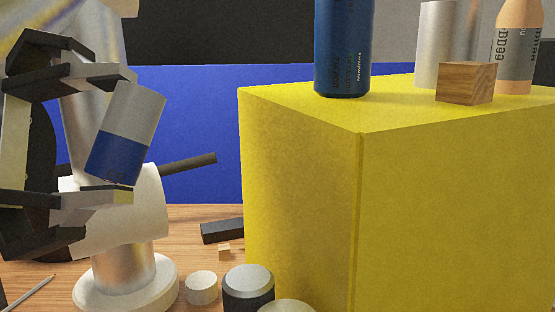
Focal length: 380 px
**Question:** What depth would a depth sensor at the camera report for the mug at column 445, row 37?
**Answer:** 43.1 cm from the camera.

**Question:** What depth would a depth sensor at the camera report for the block at column 222, row 230?
**Answer:** 69.3 cm from the camera.

**Question:** What depth would a depth sensor at the camera report for the battery at column 125, row 134?
**Answer:** 18.9 cm from the camera.

**Question:** What depth would a depth sensor at the camera report for the spot at pixel column 97, row 171?
**Answer:** 18.6 cm from the camera.

**Question:** What depth would a depth sensor at the camera report for the spot at pixel column 88, row 91?
**Answer:** 42.6 cm from the camera.

